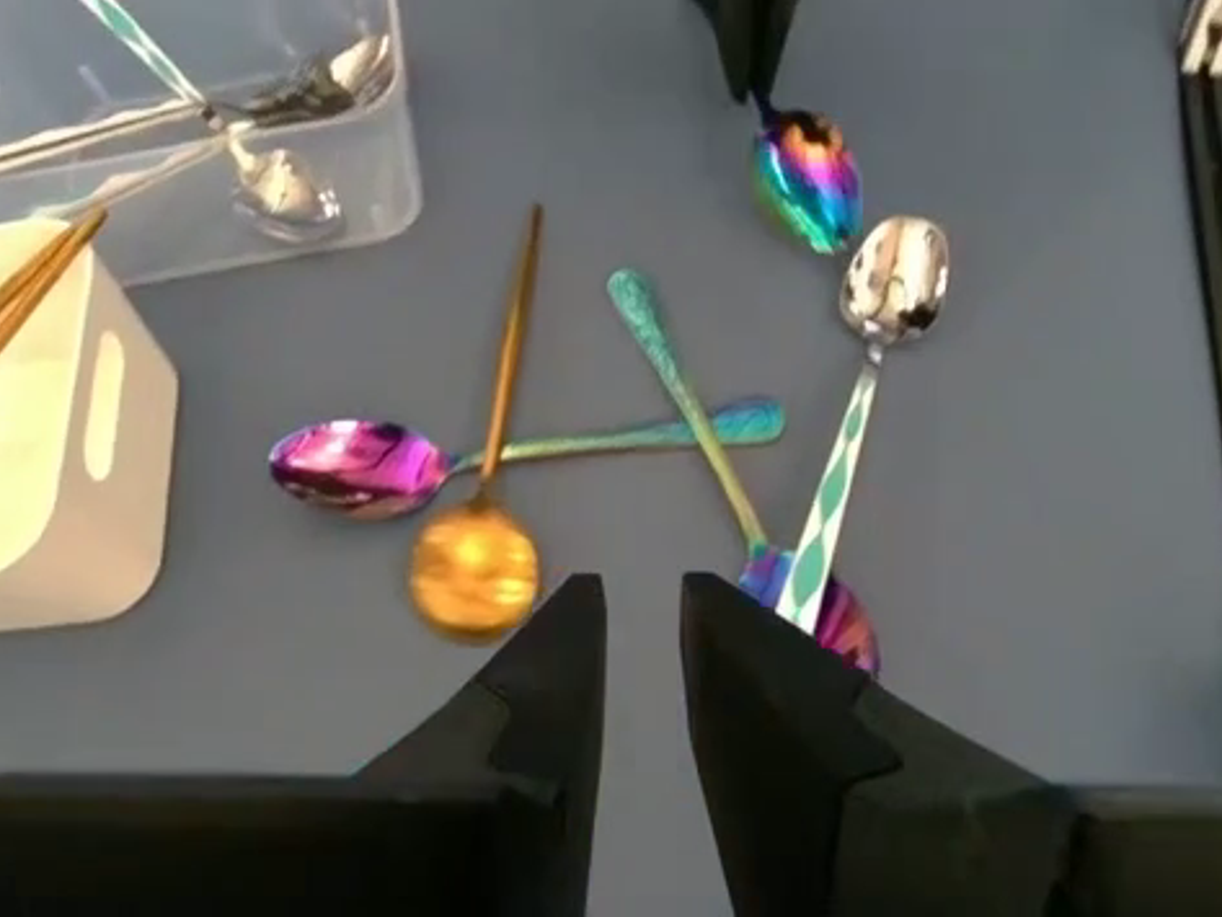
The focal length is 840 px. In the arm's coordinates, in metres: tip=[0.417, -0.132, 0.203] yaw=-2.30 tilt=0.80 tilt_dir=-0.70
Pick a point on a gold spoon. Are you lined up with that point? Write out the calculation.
Gold spoon: at (494, 427)
Spot straight below the gripper: (608, 772)
Error right in the image ≈ -0.043 m
Error up in the image ≈ 0.134 m
Image right, in the arm's axes = (cos(yaw), sin(yaw)) = (cos(-2.30), sin(-2.30)) = (-0.666, -0.746)
Image up, in the arm's axes = (-sin(yaw), cos(yaw)) = (0.746, -0.666)
Move = error right * image right + error up * image up = -0.043 * (-0.666, -0.746) + 0.134 * (0.746, -0.666) = (0.129, -0.057) m
Target = tip + move = (0.417, -0.132) + (0.129, -0.057) = (0.546, -0.189) m
Distance to move = sqrt(0.129^2 + (-0.057)^2) = 0.141 m
Lined up (within 0.02 m)? 0.141 >= 0.02, so no
